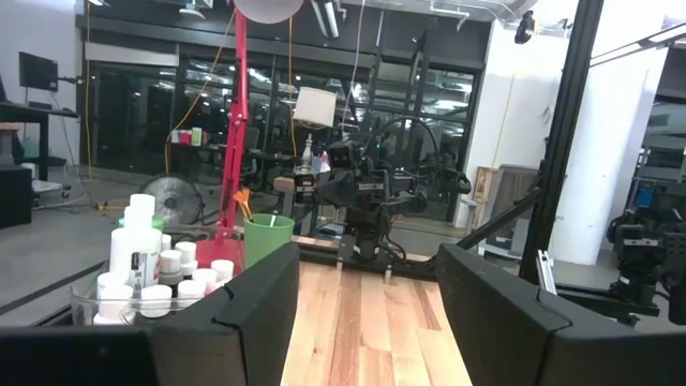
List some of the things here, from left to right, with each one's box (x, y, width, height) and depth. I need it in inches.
- black desk: [0, 102, 78, 79]; 145.9 in
- black computer monitor: [19, 51, 39, 41]; 145.4 in
- clear plastic bin: [71, 281, 131, 45]; 11.8 in
- white plastic bottle: [109, 227, 25, 57]; 14.3 in
- white plastic bottle: [124, 210, 38, 82]; 14.8 in
- black round fan: [140, 174, 64, 51]; 136.2 in
- black desk: [170, 143, 56, 35]; 163.2 in
- red desk lamp: [196, 0, 106, 273]; 27.1 in
- green cup: [243, 213, 52, 56]; 22.4 in

